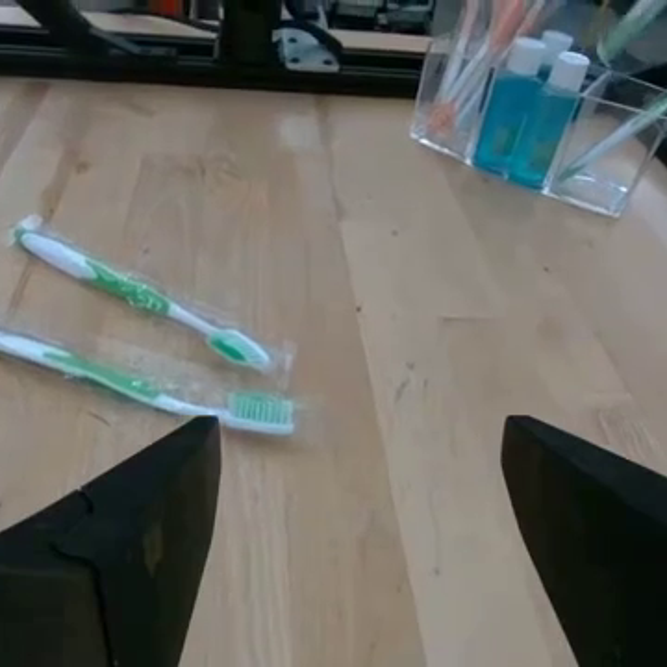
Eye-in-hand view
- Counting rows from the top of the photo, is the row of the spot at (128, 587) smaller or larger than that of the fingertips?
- larger
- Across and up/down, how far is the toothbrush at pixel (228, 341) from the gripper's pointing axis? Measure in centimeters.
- 4.8 centimeters to the left, 5.2 centimeters down
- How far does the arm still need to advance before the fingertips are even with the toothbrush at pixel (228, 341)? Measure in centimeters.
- 18.3 centimeters
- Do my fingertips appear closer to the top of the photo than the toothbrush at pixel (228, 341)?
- no
